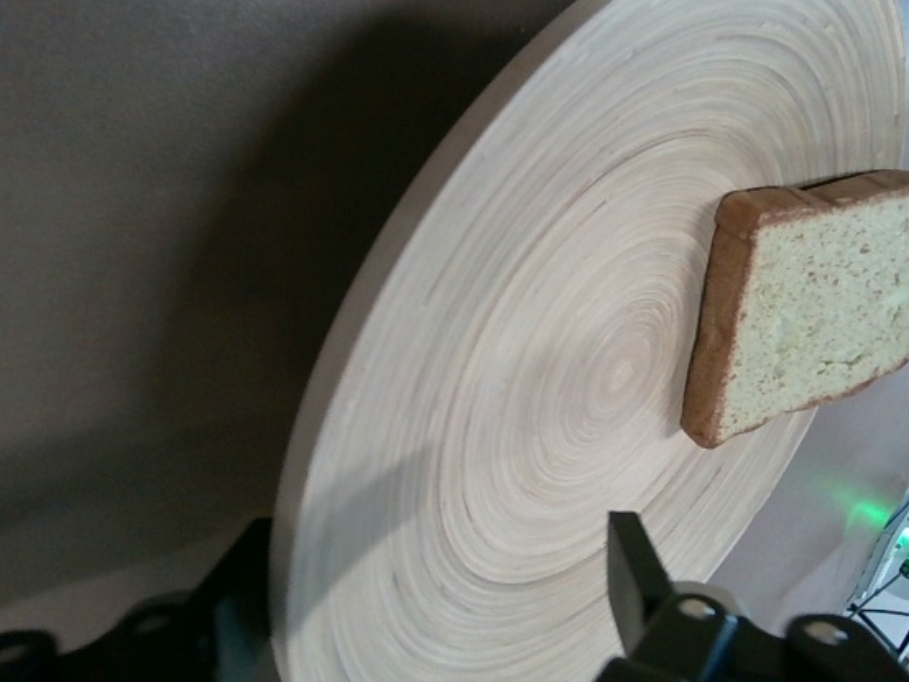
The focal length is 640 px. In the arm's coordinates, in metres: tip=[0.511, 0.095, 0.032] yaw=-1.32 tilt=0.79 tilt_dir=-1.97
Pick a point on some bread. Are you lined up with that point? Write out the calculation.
Bread: pixel (834, 278)
Where the gripper would land if lowered vertically: (417, 499)
Offset right in the image ~ 0.191 m
Offset up in the image ~ 0.008 m
Image right, in the arm's axes = (cos(yaw), sin(yaw)) = (cos(-1.32), sin(-1.32)) = (0.248, -0.969)
Image up, in the arm's axes = (-sin(yaw), cos(yaw)) = (0.969, 0.248)
Move = offset right * image right + offset up * image up = 0.191 * (0.248, -0.969) + 0.008 * (0.969, 0.248) = (0.055, -0.183) m
Goal = tip + move = (0.511, 0.095) + (0.055, -0.183) = (0.566, -0.088) m
Length of the move = sqrt(0.055**2 + (-0.183)**2) = 0.191 m
Lined up (within 0.02 m)? 0.191 >= 0.02, so no
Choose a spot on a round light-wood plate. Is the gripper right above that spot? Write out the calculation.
Round light-wood plate: pixel (493, 401)
Where the gripper would land if lowered vertically: (417, 499)
Offset right in the image ~ 0.035 m
Offset up in the image ~ 0.009 m
Image right, in the arm's axes = (cos(yaw), sin(yaw)) = (cos(-1.32), sin(-1.32)) = (0.248, -0.969)
Image up, in the arm's axes = (-sin(yaw), cos(yaw)) = (0.969, 0.248)
Move = offset right * image right + offset up * image up = 0.035 * (0.248, -0.969) + 0.009 * (0.969, 0.248) = (0.017, -0.032) m
Goal = tip + move = (0.511, 0.095) + (0.017, -0.032) = (0.528, 0.063) m
Length of the move = sqrt(0.017**2 + (-0.032)**2) = 0.036 m
Lined up (within 0.02 m)? 0.036 >= 0.02, so no
